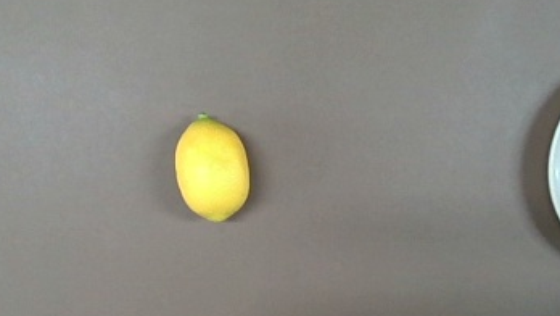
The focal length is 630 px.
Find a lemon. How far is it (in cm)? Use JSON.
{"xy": [214, 166], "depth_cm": 52.3}
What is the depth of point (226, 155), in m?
0.525
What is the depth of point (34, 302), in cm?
59.0
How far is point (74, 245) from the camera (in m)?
0.583
